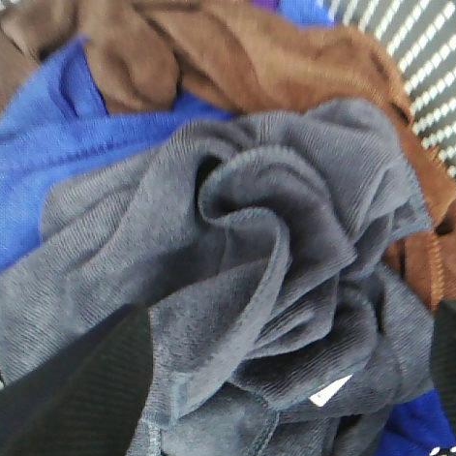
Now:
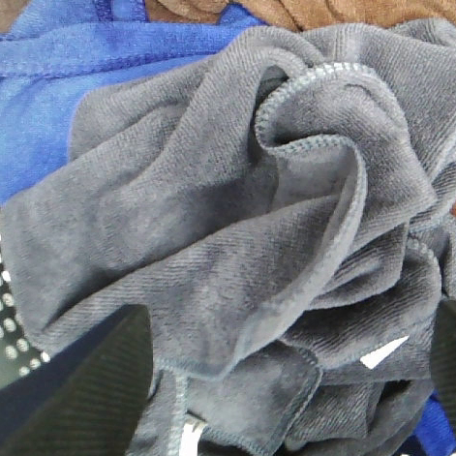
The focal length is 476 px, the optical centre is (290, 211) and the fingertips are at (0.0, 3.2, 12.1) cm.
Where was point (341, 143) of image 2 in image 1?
[267, 215]
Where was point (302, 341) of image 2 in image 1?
[253, 386]
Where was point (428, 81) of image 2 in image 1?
[339, 157]
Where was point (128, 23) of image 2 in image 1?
[89, 120]
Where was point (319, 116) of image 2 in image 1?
[250, 191]
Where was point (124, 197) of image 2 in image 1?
[85, 272]
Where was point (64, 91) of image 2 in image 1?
[37, 181]
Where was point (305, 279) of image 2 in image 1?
[229, 336]
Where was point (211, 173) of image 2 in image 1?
[163, 244]
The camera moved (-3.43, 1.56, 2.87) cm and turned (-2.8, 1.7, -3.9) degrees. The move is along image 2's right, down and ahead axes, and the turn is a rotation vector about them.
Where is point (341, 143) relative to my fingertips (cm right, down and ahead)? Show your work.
In image 1: (267, 215)
Lens distortion: small
With the camera's turn undone = (267, 215) rotated by (2.8, -1.7, 3.9) degrees = (253, 190)
Parallax in x = 253 - 341 = -88 px
Pixels from centre = 253 - 290 = -37 px
Depth = (focal length * move right - pixels from centre * move ahead) / parallax = (476 * (-3.43) - (-37) * 2.87) / (-88) = (-1632.68 - (-106.19)) / (-88) = -1526.49 / (-88) = 17.3 cm
Right of the camera = (x - centre x) * depth / focal length = (341 - 290) * 17.3 / 476 = 1.9 cm
Down from the camera = (y - centre y) * depth / focal length = (143 - 211) * 17.3 / 476 = -2.5 cm
From the fingertips = (right, down, depth) - fingertips = (1.9, -2.5, 17.3) - (0.0, 3.2, 12.1) = (1.9, -5.7, 5.2) cm
Between the fingers? no
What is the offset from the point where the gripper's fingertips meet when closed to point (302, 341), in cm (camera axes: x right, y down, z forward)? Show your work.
In image 1: (253, 386)
Lens distortion: small
With the camera's turn undone = (253, 386) rotated by (2.8, -1.7, 3.9) degrees = (229, 357)
Parallax in x = 229 - 302 = -73 px
Pixels from centre = 229 - 290 = -61 px
Depth = (focal length * move right - pixels from centre * move ahead) / parallax = (476 * (-3.43) - (-61) * 2.87) / (-73) = (-1632.68 - (-175.07)) / (-73) = -1457.61 / (-73) = 20.0 cm
Right of the camera = (x - centre x) * depth / focal length = (302 - 290) * 20.0 / 476 = 0.5 cm
Down from the camera = (y - centre y) * depth / focal length = (341 - 211) * 20.0 / 476 = 5.5 cm
From the fingertips = (right, down, depth) - fingertips = (0.5, 5.5, 20.0) - (0.0, 3.2, 12.1) = (0.5, 2.3, 7.9) cm
Between the fingers? no
